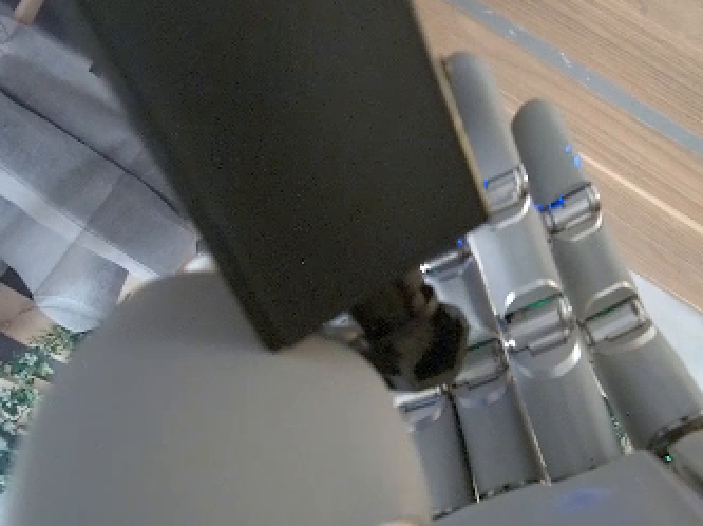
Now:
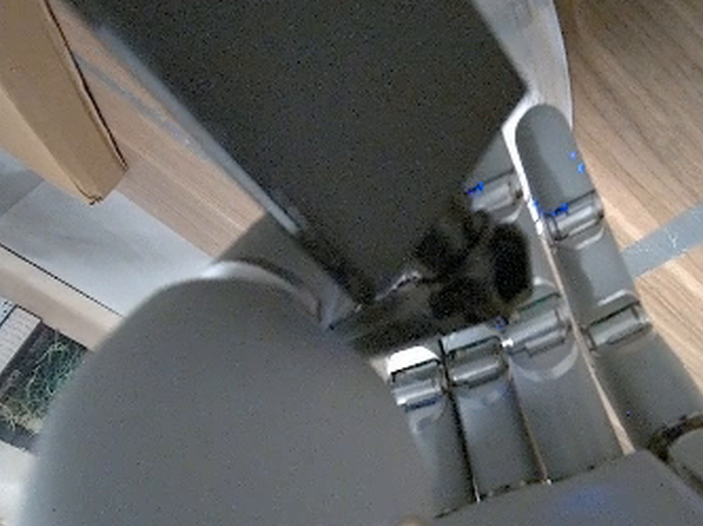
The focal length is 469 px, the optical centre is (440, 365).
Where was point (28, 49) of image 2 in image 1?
out of view
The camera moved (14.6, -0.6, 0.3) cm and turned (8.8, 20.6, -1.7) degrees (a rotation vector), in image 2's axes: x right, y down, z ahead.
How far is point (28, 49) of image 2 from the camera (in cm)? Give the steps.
Same point in image 1: out of view, so can't triangulate
Estimated depth ≈ 36.0 cm
